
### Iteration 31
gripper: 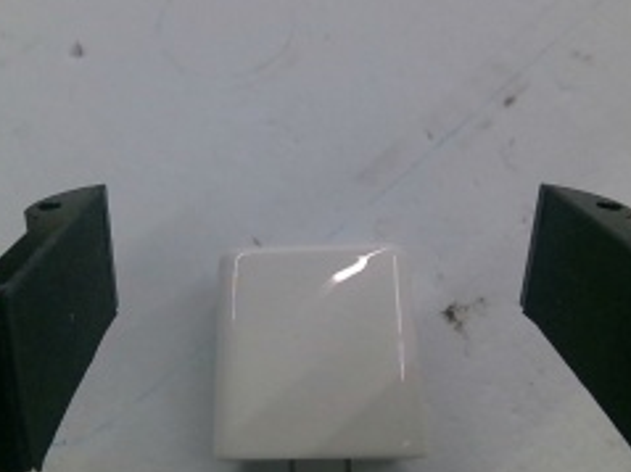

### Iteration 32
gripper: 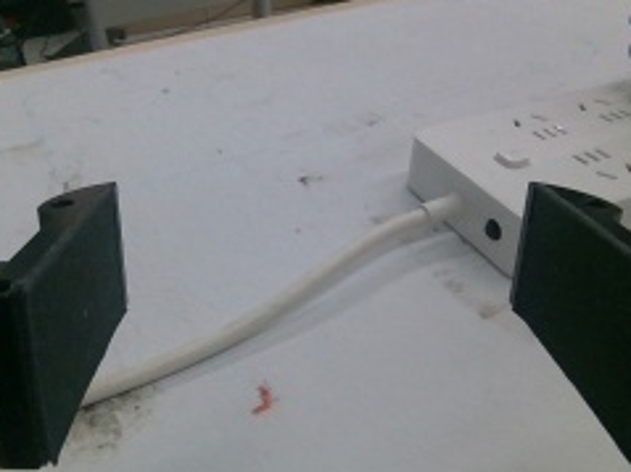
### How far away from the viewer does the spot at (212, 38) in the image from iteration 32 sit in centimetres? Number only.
48.5

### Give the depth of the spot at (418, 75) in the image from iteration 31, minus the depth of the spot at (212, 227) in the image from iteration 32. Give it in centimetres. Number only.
-7.7

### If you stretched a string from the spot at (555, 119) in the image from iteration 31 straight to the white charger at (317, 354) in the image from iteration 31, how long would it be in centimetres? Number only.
11.4

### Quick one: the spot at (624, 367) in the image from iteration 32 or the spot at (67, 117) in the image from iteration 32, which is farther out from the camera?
spot at (67, 117) in the image from iteration 32

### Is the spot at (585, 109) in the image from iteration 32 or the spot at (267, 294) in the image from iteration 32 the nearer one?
spot at (267, 294) in the image from iteration 32

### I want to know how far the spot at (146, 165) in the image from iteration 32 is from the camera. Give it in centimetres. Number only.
31.8

